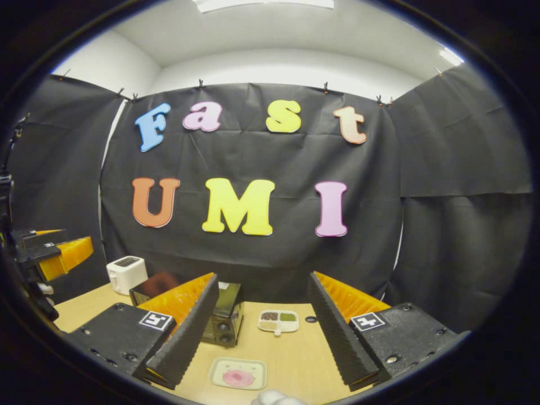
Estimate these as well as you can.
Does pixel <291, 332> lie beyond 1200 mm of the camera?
no

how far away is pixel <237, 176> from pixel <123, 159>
671 mm

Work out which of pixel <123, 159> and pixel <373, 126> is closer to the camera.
pixel <123, 159>

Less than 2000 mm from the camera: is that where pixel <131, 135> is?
yes

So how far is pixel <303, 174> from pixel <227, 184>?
377 mm

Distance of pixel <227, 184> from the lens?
863 mm

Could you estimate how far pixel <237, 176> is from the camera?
878 mm

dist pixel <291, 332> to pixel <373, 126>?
1319 mm

